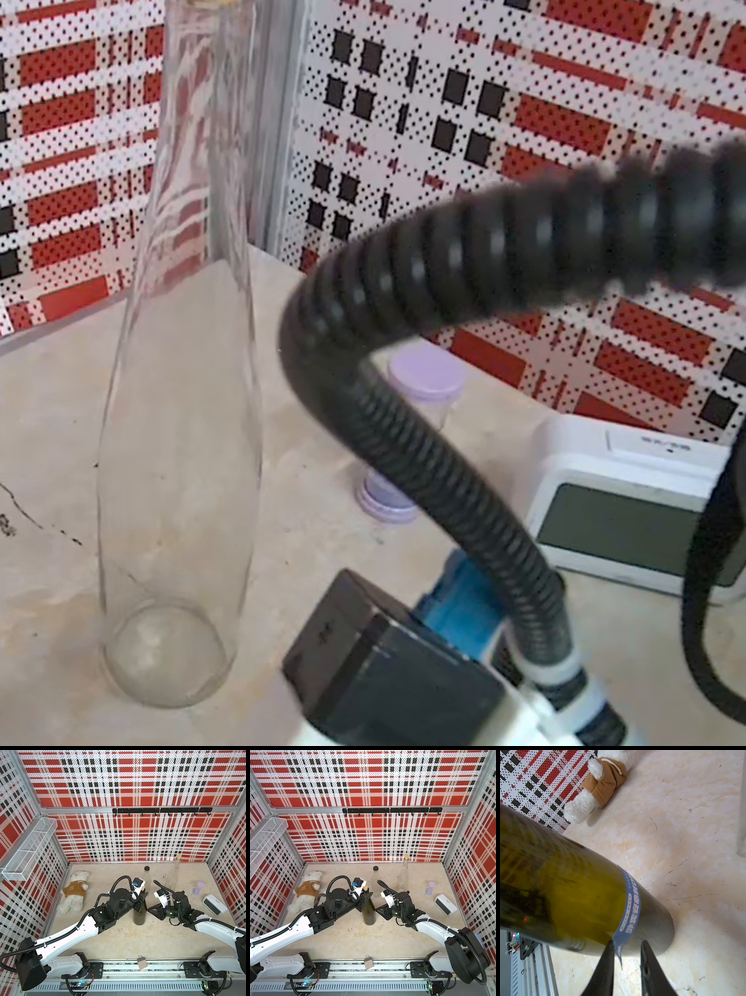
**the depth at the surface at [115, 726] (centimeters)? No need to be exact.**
41

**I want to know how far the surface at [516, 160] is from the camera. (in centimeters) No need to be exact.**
72

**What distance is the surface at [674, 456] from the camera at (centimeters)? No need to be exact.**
55

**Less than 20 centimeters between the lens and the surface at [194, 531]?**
No.

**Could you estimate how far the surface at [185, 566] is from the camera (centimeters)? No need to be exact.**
38

